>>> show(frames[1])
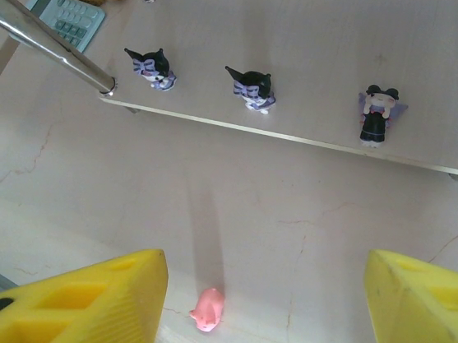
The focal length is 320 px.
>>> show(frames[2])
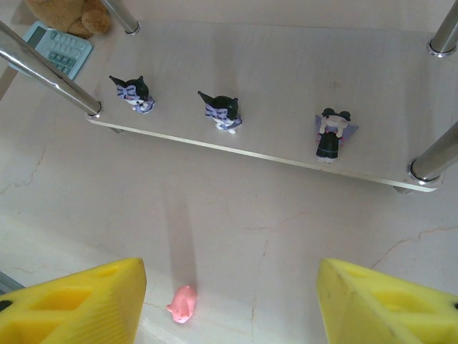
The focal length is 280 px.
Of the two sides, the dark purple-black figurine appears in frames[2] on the right.
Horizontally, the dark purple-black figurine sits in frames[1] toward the right.
